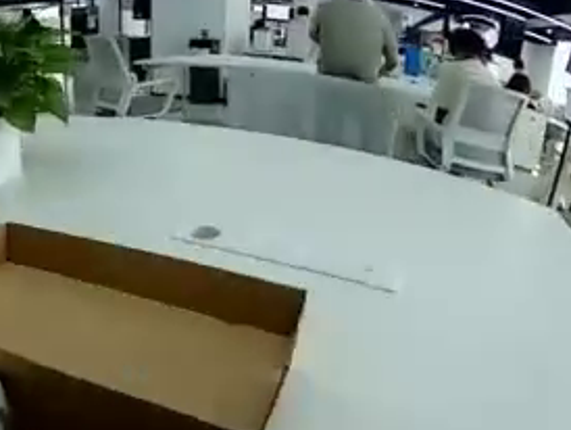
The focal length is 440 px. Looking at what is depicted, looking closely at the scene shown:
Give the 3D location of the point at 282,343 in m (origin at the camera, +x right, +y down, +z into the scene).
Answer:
(-0.001, 0.096, 0.325)

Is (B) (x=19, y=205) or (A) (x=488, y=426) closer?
(A) (x=488, y=426)

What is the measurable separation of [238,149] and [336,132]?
450mm

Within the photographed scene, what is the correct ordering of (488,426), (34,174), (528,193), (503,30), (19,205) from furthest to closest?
(528,193) → (503,30) → (34,174) → (19,205) → (488,426)

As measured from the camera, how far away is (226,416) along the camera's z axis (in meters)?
0.204

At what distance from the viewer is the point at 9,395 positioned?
0.219 m

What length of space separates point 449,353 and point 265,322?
0.205 m

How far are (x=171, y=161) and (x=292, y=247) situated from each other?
383 mm

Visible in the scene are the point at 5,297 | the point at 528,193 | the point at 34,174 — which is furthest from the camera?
the point at 528,193

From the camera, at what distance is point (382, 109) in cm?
125.0

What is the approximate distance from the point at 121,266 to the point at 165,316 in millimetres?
66

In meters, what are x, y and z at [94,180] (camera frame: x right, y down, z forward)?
(-0.327, -0.069, 0.719)

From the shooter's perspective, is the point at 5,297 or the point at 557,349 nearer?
the point at 5,297

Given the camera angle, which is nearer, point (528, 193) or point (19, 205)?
point (19, 205)

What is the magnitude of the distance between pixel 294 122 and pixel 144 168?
653 millimetres

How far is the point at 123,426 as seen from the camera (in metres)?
0.204

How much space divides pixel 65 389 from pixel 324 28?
270.1cm

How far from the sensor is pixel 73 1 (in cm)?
544.4

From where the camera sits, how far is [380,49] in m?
2.583

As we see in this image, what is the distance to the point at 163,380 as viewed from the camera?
0.749ft

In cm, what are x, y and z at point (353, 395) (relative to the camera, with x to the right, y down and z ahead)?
(6.2, 14.6, 34.4)

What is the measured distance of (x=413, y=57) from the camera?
4.748m

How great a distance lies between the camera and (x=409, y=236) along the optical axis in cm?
65.0
